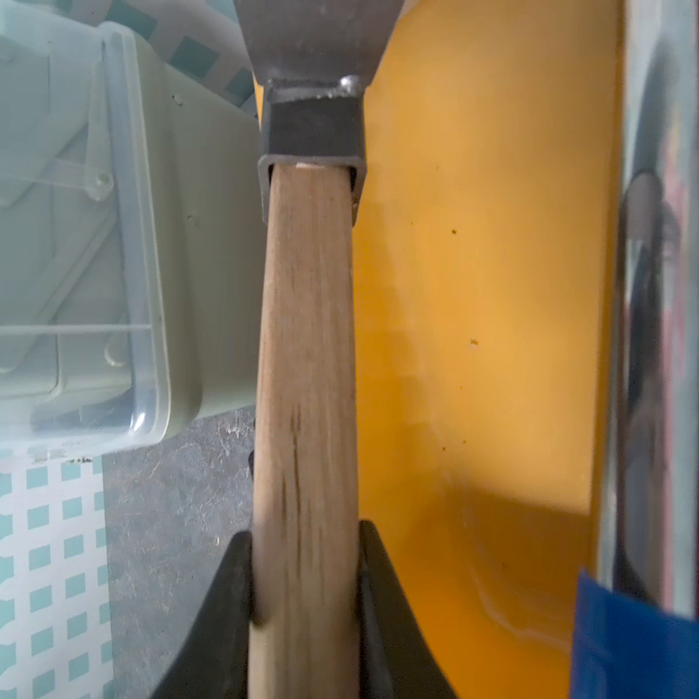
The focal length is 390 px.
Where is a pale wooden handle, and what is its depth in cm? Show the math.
Pixel: (306, 469)
Endpoints: (256, 431), (355, 431)
Size in the image = 355 − 256 = 99 px
Physical size ≈ 2.1 cm
Depth = focal length × physical size / size in the image = 390 × 2.1 / 99 = 8.3 cm
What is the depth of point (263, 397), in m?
0.09
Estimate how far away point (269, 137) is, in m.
0.11
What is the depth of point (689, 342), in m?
0.08
